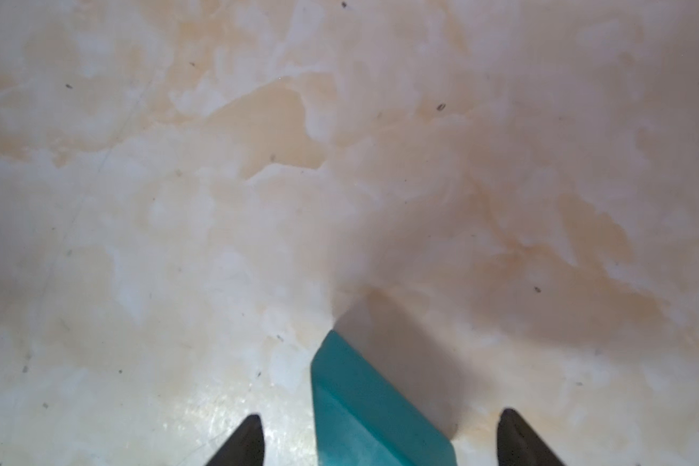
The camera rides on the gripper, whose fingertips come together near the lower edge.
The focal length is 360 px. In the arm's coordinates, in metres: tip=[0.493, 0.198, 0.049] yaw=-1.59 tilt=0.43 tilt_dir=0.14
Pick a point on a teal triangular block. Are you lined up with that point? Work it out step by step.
Teal triangular block: at (386, 460)
Where the gripper would land: (375, 429)
Error right in the picture ≈ 0.003 m
Error up in the picture ≈ -0.008 m
Picture right, in the arm's axes = (cos(yaw), sin(yaw)) = (cos(-1.59), sin(-1.59)) = (-0.019, -1.000)
Picture up, in the arm's axes = (-sin(yaw), cos(yaw)) = (1.000, -0.019)
Move = error right × picture right + error up × picture up = 0.003 × (-0.019, -1.000) + (-0.008) × (1.000, -0.019) = (-0.008, -0.003) m
Target = tip + move = (0.493, 0.198) + (-0.008, -0.003) = (0.485, 0.195) m
Length of the move = √((-0.008)² + (-0.003)²) = 0.009 m
Lined up (within 0.02 m)? 0.009 < 0.02, so yes
